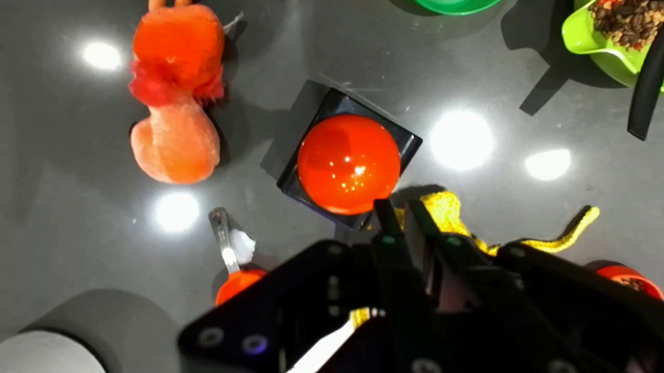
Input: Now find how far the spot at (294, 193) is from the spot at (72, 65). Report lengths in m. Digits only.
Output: 0.285
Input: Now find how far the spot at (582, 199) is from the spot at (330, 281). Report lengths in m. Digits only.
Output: 0.409
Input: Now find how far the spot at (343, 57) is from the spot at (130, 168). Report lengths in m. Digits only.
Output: 0.267
